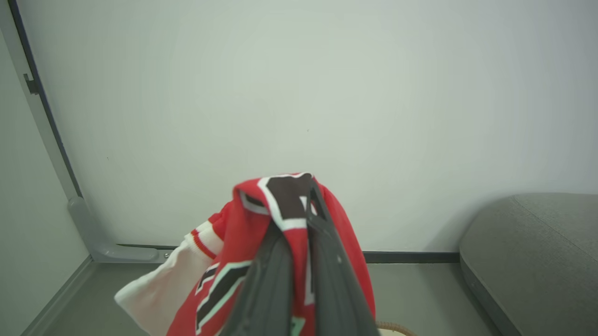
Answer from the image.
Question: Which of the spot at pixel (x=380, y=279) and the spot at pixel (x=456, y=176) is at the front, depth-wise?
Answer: the spot at pixel (x=456, y=176)

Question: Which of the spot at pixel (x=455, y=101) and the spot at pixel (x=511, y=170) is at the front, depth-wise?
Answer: the spot at pixel (x=455, y=101)

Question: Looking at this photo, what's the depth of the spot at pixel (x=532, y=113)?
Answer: about 0.503 metres

